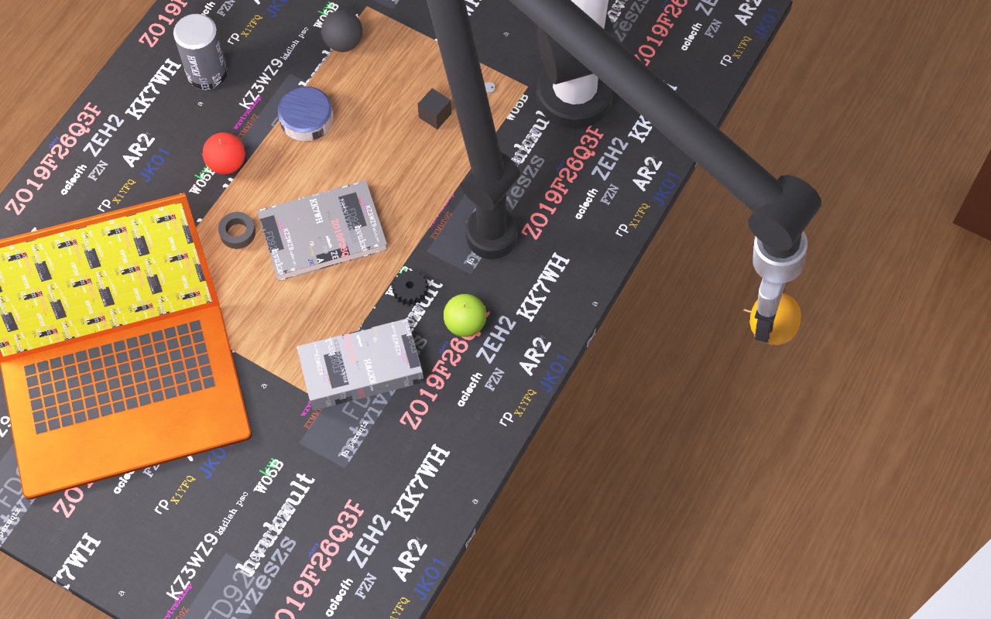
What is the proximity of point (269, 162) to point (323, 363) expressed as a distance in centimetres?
37.9

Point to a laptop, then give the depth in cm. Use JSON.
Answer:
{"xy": [114, 347], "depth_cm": 238.2}

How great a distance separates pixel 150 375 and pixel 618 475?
108.7cm

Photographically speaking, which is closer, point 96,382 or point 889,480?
point 96,382

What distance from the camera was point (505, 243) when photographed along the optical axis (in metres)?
2.428

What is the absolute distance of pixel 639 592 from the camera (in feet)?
9.924

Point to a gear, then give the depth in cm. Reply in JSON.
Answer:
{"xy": [412, 292], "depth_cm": 241.2}

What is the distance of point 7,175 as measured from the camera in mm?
3423

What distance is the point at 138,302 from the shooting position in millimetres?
2371

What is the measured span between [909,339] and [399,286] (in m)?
1.282

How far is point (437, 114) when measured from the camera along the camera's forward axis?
8.271ft

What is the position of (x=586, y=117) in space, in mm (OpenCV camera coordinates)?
(142, -300, 2526)

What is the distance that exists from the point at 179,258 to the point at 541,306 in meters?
0.538

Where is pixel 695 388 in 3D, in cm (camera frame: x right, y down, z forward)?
(39.7, 15.6, 320.2)

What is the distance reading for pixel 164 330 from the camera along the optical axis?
2.393 m

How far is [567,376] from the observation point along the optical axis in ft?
7.816

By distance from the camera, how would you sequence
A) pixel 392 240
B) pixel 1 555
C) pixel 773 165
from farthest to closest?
pixel 773 165, pixel 1 555, pixel 392 240

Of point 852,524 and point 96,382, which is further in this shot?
point 852,524

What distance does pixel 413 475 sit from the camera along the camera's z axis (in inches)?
90.82
